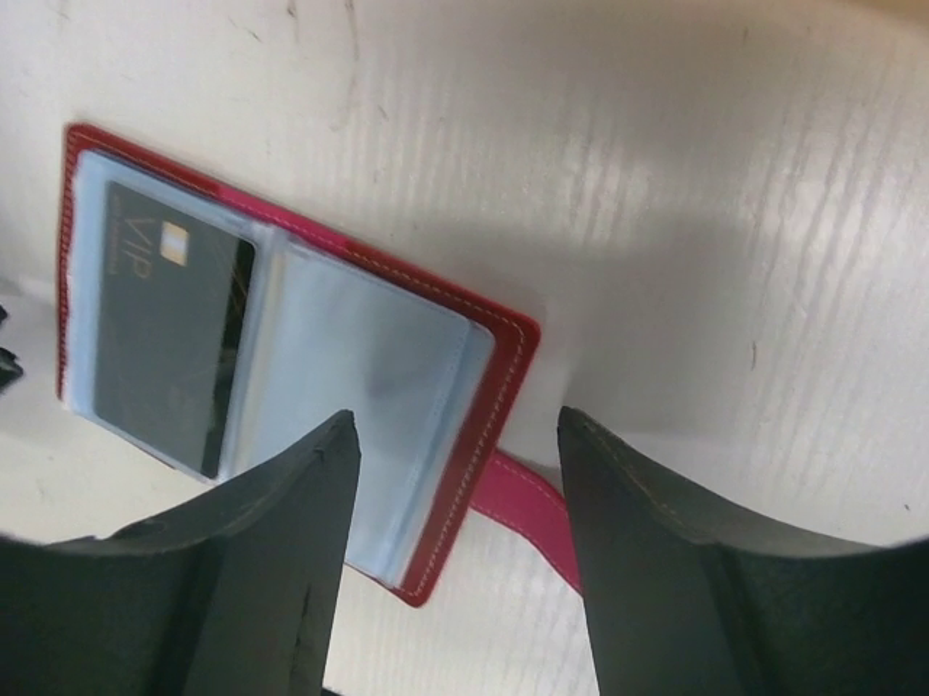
If the left and right halves of the photo were swapped, would the part of the red bifold card holder near <224, 322> end up in the right half? yes
After a horizontal flip (left swapped with right), which half of the image would the part of the red bifold card holder near <224, 322> be in, right or left? right
Hand placement for shoving the black card near <176, 282> toward the gripper: left or right side of it, from the camera's view? left
